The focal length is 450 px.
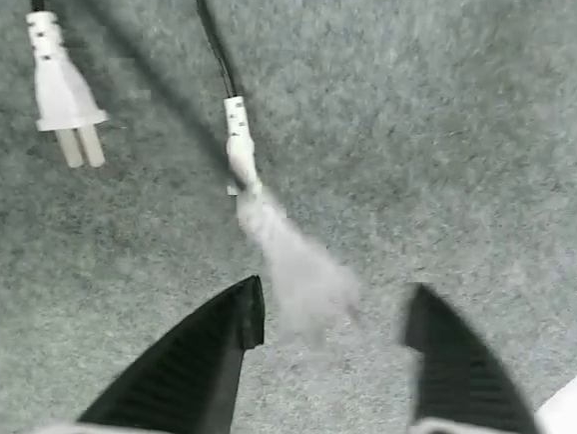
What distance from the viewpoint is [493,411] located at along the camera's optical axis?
0.080m

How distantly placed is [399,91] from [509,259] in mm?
133

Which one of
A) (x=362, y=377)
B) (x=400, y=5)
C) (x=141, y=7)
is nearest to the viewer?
(x=141, y=7)

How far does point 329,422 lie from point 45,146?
0.228 m

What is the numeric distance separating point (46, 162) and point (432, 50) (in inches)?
6.72

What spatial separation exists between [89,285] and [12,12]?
0.114 metres

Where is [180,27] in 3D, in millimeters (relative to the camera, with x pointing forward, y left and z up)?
(174, 41, 72)

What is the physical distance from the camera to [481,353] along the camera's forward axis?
0.314 ft

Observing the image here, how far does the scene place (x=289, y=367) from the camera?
0.261m

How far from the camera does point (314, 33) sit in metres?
0.187

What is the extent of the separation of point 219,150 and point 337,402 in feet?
0.591

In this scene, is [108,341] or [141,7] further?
[108,341]

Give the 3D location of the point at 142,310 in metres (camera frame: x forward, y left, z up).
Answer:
(0.221, 0.071, -0.045)

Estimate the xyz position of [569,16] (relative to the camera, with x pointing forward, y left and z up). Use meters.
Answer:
(0.211, -0.135, 0.096)

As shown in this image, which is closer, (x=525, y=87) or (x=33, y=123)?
(x=33, y=123)

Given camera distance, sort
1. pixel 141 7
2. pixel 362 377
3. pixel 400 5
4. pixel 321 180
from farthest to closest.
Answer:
pixel 362 377, pixel 321 180, pixel 400 5, pixel 141 7

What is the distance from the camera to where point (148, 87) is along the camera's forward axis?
0.181 metres

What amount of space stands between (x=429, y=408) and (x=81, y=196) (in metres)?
0.163

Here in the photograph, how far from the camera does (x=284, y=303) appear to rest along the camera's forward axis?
24.1 centimetres

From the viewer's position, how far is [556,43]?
0.708 ft

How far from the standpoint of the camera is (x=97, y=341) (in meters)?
0.223

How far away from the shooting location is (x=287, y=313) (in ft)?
0.802

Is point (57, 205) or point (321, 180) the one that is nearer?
point (57, 205)
